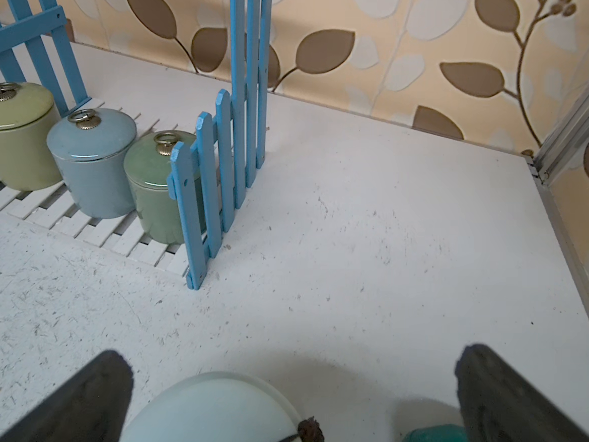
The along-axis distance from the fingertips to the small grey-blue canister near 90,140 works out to 9.5 in.
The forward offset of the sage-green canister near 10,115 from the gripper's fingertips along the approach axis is 10.4 in.
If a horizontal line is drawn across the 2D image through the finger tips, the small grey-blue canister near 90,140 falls above it.
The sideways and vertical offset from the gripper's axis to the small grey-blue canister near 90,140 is 7.6 in left and 1.1 in down.
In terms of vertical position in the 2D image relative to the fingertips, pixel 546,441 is further down.
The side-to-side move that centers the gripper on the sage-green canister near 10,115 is 11.1 in left.
